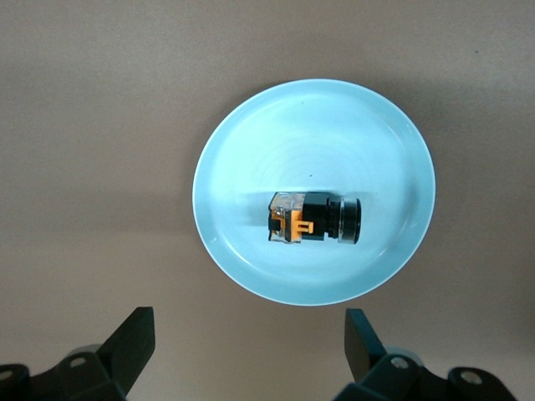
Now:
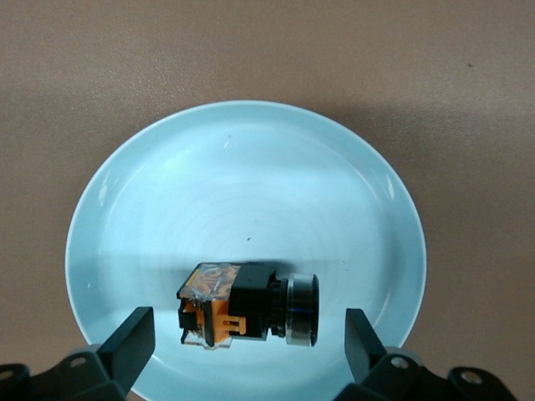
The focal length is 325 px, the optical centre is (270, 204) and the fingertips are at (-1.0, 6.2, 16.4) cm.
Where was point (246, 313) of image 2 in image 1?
[313, 219]
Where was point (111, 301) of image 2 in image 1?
[217, 216]
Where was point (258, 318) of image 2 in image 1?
[321, 223]
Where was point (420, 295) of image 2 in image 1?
[428, 219]
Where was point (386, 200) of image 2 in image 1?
[409, 149]
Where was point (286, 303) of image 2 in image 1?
[339, 215]
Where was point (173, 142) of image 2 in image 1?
[264, 107]
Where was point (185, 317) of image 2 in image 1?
[272, 222]
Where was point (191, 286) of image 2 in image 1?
[275, 203]
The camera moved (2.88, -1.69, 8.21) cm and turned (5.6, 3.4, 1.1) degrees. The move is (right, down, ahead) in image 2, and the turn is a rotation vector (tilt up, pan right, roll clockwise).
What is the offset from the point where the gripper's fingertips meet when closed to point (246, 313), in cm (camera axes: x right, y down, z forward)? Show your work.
In image 1: (313, 219)
Lens distortion: small
With the camera's turn undone = (313, 219) rotated by (-5.6, -3.4, -1.1) degrees = (294, 250)
Parallax in y = 250 - 313 = -63 px
Pixels from centre = 250 - 204 = 46 px
Depth = (focal length * move down - pixels from centre * move ahead) / parallax = (325 * (-1.69) - 46 * 8.21) / (-63) = (-549.25 - 377.66) / (-63) = -926.91 / (-63) = 14.7 cm
Right of the camera = (x - centre x) * depth / focal length = (246 - 270) * 14.7 / 325 = -1.1 cm
Down from the camera = (y - centre y) * depth / focal length = (313 - 204) * 14.7 / 325 = 4.9 cm
Offset = (right, down, depth) - fingertips = (-1.1, 4.9, 14.7) - (-1.0, 6.2, 16.4) = (-0.1, -1.3, -1.7) cm
Would the fingertips close on that exact spot? maybe
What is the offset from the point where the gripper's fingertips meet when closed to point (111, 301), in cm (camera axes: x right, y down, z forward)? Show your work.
In image 1: (217, 216)
Lens distortion: small
With the camera's turn undone = (217, 216) rotated by (-5.6, -3.4, -1.1) degrees = (197, 250)
Parallax in x = 197 - 111 = 86 px
Pixels from centre = 197 - 270 = -73 px
Depth = (focal length * move right - pixels from centre * move ahead) / parallax = (325 * 2.88 - (-73) * 8.21) / 86 = (936 - (-599.33)) / 86 = 1535.33 / 86 = 17.9 cm
Right of the camera = (x - centre x) * depth / focal length = (111 - 270) * 17.9 / 325 = -8.8 cm
Down from the camera = (y - centre y) * depth / focal length = (301 - 204) * 17.9 / 325 = 5.3 cm
Offset = (right, down, depth) - fingertips = (-8.8, 5.3, 17.9) - (-1.0, 6.2, 16.4) = (-7.8, -0.9, 1.5) cm
Would the fingertips close on that exact spot? no
